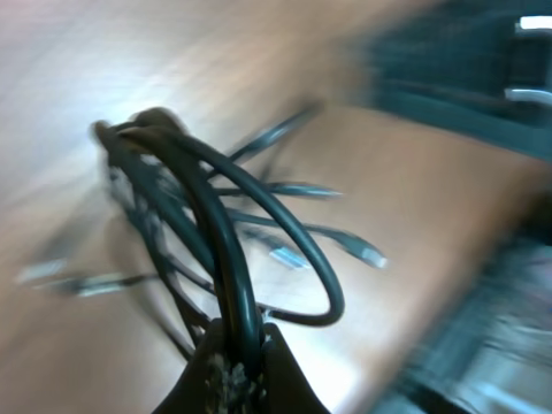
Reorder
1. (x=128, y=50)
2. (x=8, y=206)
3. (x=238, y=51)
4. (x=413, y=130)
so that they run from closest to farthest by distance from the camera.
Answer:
(x=8, y=206) < (x=128, y=50) < (x=238, y=51) < (x=413, y=130)

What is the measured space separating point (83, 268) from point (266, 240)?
0.16m

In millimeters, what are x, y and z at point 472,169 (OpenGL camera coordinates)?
(227, 43, -448)

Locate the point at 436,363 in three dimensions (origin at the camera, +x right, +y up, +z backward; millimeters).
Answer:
(181, -178, -432)

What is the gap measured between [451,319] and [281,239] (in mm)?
232

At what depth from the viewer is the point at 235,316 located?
0.253ft

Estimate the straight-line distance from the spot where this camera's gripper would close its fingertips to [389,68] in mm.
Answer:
105

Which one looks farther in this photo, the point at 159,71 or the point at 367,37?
the point at 367,37

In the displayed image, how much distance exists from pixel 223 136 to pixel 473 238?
0.32 meters

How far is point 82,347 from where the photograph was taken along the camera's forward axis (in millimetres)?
292

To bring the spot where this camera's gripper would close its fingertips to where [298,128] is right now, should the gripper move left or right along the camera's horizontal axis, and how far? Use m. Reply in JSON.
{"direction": "right", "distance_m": 0.028}

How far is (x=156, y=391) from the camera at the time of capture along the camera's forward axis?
1.035ft

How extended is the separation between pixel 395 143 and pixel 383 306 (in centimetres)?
17.4

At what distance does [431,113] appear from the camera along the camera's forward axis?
142 millimetres

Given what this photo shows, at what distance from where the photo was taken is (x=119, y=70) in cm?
29.8

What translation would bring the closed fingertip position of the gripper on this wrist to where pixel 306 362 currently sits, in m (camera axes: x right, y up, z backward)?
(0.037, -0.120, -0.275)

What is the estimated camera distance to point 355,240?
38.9cm

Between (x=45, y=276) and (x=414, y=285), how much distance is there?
14.21 inches

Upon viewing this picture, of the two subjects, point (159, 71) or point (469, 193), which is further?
point (469, 193)

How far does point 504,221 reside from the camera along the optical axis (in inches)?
18.15

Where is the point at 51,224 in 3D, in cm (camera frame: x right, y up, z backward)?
(-17.7, -1.4, -28.1)

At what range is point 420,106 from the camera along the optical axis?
14.2cm

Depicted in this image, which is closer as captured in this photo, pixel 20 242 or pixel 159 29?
pixel 20 242

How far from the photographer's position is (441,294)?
1.419 ft

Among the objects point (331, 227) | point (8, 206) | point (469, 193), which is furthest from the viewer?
point (469, 193)

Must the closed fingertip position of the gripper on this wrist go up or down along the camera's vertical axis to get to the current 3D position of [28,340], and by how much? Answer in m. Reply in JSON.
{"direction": "down", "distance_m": 0.071}

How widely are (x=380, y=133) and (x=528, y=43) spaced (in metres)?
0.28
